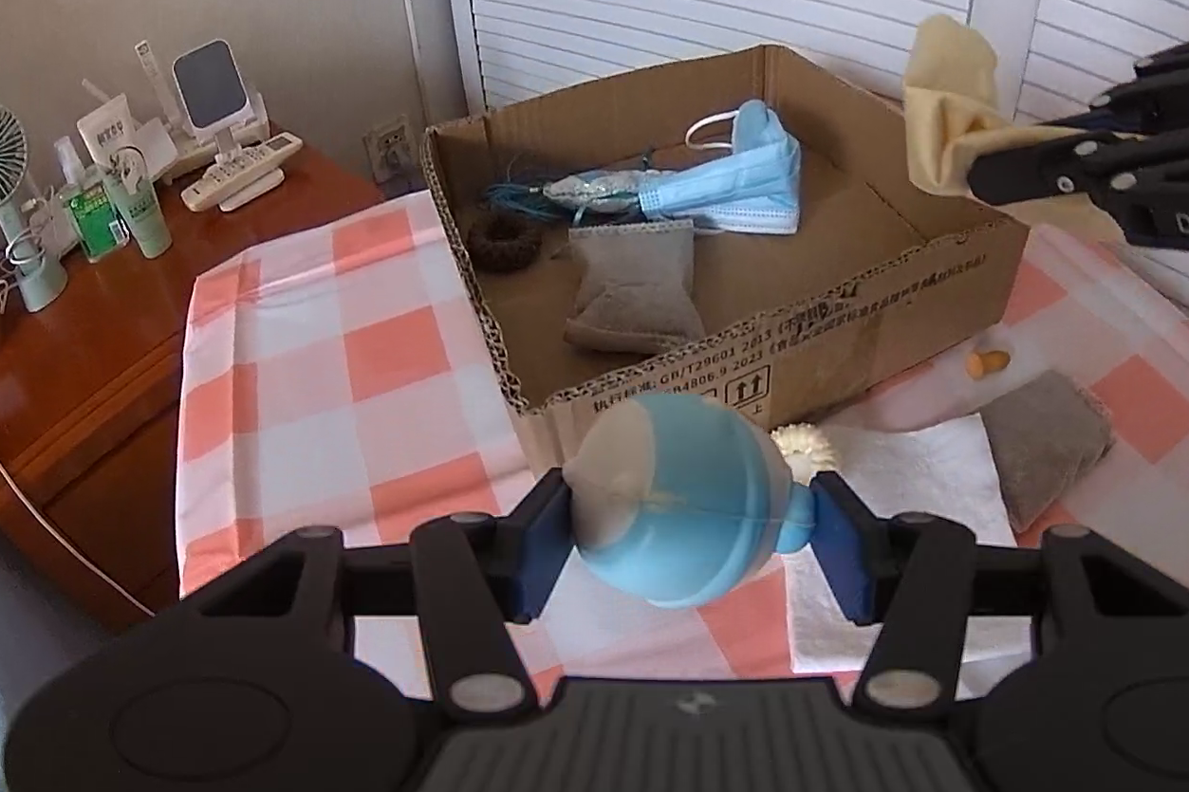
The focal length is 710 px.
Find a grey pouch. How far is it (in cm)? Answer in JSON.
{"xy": [637, 268], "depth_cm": 34.1}
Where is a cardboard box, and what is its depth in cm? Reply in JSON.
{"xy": [890, 273], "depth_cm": 27.3}
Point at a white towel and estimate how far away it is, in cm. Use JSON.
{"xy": [938, 469], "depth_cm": 28.6}
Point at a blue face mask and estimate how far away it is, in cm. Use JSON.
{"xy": [742, 192], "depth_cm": 36.5}
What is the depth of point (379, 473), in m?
0.29
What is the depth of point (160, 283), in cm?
48.3
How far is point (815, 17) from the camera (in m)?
0.59
